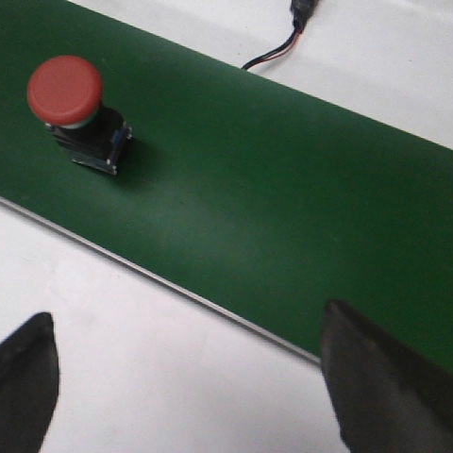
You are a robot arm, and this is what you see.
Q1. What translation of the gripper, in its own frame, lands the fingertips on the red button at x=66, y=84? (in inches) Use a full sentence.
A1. The gripper-frame move from the fingertips to the red button at x=66, y=84 is 2.2 inches left, 2.1 inches up and 4.9 inches forward.

